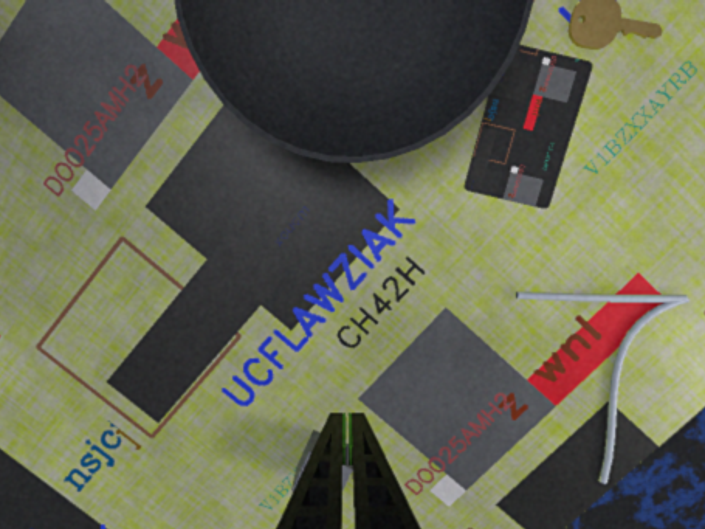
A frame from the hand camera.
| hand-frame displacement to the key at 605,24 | Right by 14.6 cm, up by 16.4 cm, forward by 15.5 cm. |
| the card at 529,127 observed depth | 28.1 cm. |
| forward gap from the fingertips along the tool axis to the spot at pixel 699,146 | 15.6 cm. |
